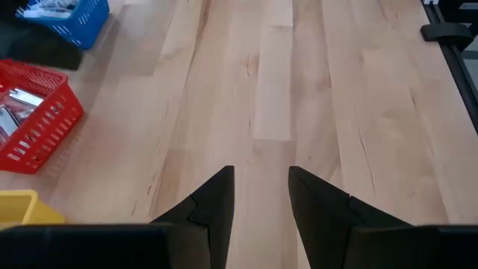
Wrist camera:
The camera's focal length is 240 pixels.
Along the horizontal axis, is the red basket at (28, 146) to the left of the gripper? (yes/no)
Yes
Would the blue basket at (78, 28) need to move right or left in this photo to end up aligned with the gripper?
Right
For the red basket at (28, 146) to reach the blue basket at (78, 28), which vertical direction in the image does it need to move?
Up
